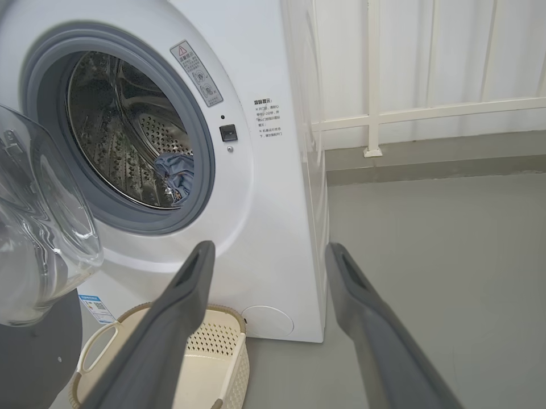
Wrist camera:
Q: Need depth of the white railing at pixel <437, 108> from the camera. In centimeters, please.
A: 98.8
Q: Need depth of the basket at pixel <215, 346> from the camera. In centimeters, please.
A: 53.8
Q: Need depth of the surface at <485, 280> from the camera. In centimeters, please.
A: 61.3
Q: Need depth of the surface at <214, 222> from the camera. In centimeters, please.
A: 45.1
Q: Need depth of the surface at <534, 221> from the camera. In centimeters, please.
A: 75.2
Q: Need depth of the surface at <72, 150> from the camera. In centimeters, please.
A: 47.8
